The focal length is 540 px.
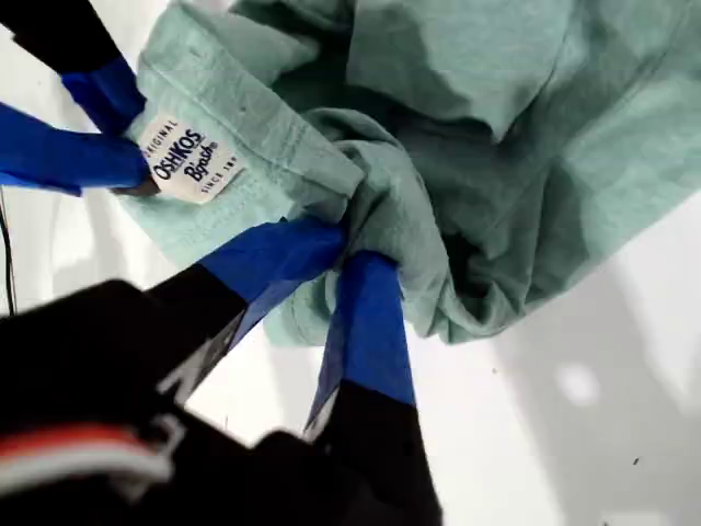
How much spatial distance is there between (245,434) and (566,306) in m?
0.213

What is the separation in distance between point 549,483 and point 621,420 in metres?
0.043

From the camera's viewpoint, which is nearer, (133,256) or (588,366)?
(588,366)

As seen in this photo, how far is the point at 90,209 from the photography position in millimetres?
391

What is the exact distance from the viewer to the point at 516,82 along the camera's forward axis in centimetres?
18.7

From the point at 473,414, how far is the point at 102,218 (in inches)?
11.40

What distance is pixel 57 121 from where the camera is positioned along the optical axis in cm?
40.0

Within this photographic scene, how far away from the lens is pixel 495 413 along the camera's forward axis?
0.770ft

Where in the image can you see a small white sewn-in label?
(185, 159)

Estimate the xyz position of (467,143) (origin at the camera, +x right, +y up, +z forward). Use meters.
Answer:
(0.044, 0.044, 0.197)

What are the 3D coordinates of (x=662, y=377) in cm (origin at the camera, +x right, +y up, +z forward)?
(11.3, -4.1, 19.5)

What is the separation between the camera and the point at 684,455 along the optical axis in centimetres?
19.3

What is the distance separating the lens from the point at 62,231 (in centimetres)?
41.7

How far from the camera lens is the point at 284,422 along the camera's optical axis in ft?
1.026

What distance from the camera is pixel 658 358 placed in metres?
0.195

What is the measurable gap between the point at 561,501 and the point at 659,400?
0.061 meters

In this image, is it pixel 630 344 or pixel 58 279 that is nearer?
pixel 630 344
